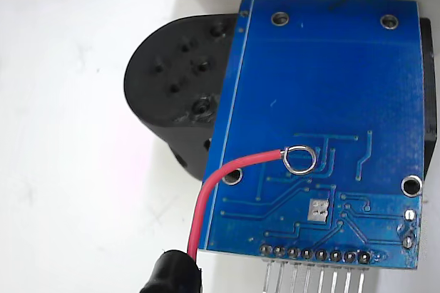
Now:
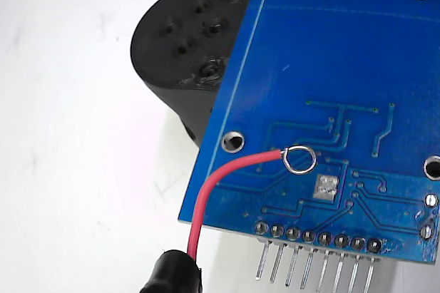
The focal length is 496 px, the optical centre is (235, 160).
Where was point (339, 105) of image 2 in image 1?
[324, 135]
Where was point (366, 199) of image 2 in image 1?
[353, 218]
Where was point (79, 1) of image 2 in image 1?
[56, 31]
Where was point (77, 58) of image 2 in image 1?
[61, 89]
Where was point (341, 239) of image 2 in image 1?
[335, 254]
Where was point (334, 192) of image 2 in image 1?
[326, 213]
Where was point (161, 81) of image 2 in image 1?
[158, 120]
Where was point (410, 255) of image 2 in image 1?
[395, 263]
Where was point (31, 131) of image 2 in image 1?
[23, 163]
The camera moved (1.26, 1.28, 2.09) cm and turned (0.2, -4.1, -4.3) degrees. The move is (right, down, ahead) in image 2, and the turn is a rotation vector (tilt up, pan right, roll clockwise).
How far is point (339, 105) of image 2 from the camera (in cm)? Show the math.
Match in image 1: (324, 135)
Lens distortion: small
Without the rotation = (324, 135) rotated by (-0.2, 4.1, 4.3) degrees = (363, 145)
Shift in y = 145 − 105 = 40 px
Pixels from centre = 145 − 160 = -15 px
Depth = (focal length × move down − pixels from centre × move ahead) ÷ shift = (496 × 1.28 − (-15) × 2.09) ÷ 40 = (634.88 − (-31.35)) ÷ 40 = 666.23 ÷ 40 = 16.7 cm
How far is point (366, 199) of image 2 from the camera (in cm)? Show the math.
Match in image 1: (353, 218)
Lens distortion: too large to triangulate
Depth ≈ 14.6 cm
